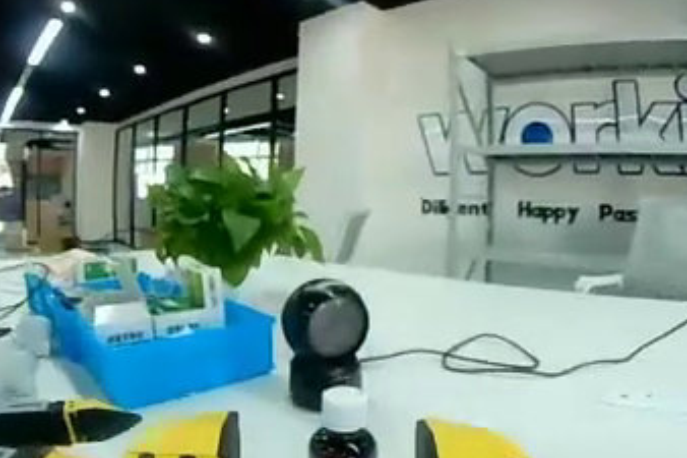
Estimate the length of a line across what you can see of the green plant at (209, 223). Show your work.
True span ≈ 27.3 cm
Edge pixels: (158, 232), (296, 210)
Span in pixels = √((296 - 158)² + (232 - 210)²) = 140 px
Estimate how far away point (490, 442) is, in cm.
8.5
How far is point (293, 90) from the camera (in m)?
4.303
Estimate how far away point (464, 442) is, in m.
0.087
